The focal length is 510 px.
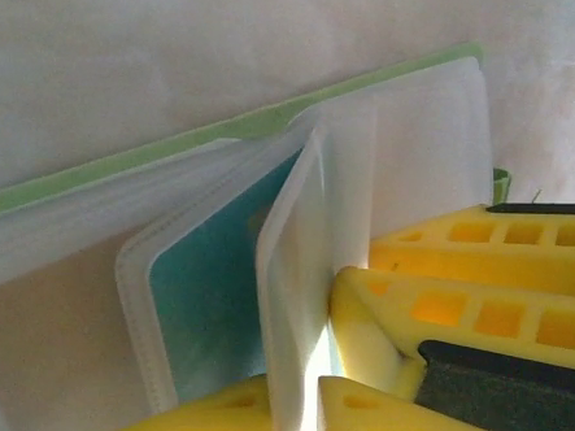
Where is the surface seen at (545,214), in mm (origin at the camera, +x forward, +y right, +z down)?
(121, 62, 0)

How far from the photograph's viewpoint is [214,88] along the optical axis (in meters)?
0.091

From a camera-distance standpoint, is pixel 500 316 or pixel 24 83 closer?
pixel 24 83

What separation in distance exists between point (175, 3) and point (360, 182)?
59 millimetres

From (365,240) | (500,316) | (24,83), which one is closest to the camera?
(24,83)

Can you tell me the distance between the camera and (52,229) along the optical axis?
78 mm

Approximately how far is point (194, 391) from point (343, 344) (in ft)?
0.122

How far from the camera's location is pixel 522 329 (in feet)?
0.292

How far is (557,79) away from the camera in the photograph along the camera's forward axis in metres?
0.185

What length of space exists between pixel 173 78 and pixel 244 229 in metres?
0.030

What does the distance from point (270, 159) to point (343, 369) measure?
51mm

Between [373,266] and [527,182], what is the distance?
0.333 ft

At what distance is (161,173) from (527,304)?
70 millimetres

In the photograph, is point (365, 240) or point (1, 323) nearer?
point (1, 323)

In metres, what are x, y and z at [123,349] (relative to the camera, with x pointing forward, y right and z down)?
(0.091, -0.029, 0.024)

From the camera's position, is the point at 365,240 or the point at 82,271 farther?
the point at 365,240

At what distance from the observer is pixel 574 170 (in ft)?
0.740

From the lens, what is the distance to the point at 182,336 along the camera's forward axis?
89 millimetres

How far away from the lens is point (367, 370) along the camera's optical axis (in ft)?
0.339

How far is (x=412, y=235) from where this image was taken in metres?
0.129

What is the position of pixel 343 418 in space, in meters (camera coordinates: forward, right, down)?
(0.073, 0.008, 0.029)

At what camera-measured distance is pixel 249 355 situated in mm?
103

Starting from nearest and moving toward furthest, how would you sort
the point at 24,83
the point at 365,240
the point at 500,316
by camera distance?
the point at 24,83 → the point at 500,316 → the point at 365,240
